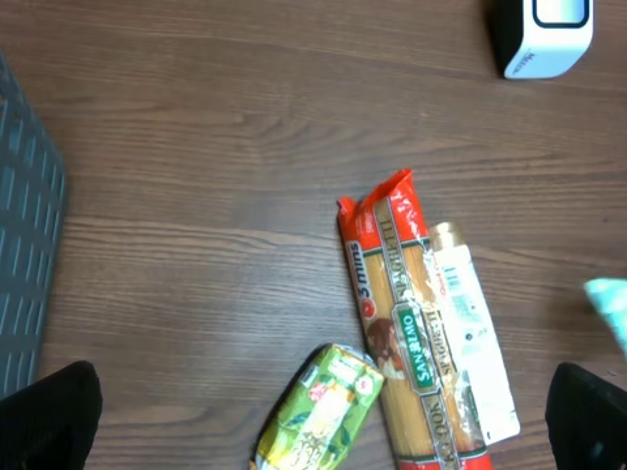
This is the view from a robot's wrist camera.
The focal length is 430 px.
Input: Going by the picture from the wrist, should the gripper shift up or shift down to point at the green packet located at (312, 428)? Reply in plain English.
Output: For pointing at the green packet located at (312, 428), the required shift in the wrist image is down.
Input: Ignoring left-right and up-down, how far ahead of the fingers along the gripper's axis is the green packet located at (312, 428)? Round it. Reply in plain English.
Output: Along the gripper's pointing direction, the green packet located at (312, 428) lies ahead of the fingertips by 0.18 m.
